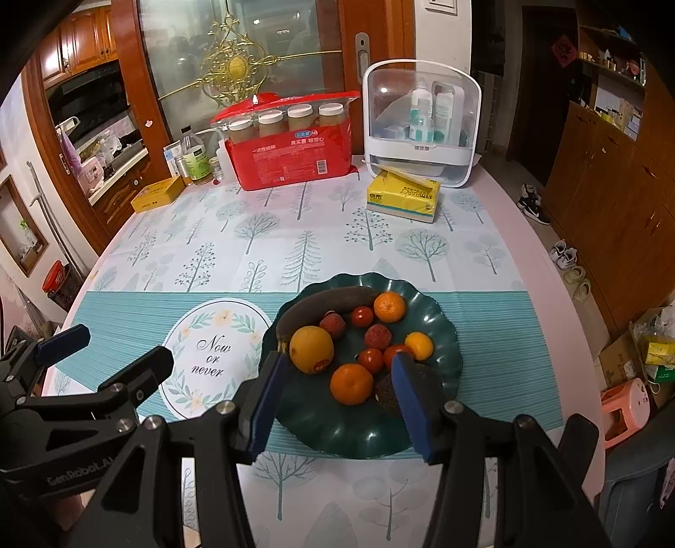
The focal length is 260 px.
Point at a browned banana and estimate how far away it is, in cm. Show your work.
Position in the image: (325, 302)
Opposite edges: (276, 334), (366, 287)
Span in pixels = √((366 − 276)² + (334 − 287)²) = 102 px
Real span ≈ 13.1 cm
Distance from the camera = focal length × real span ÷ span in pixels = 260 × 13.1 ÷ 102 = 33.4 cm
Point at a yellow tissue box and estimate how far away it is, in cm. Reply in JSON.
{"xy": [403, 197], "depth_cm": 44.5}
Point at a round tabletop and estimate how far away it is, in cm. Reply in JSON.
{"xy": [527, 236], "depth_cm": 42.9}
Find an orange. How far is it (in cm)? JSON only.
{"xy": [311, 349], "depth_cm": 27.3}
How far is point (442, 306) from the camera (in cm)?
34.8
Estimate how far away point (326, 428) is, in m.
0.248
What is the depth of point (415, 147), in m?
0.466
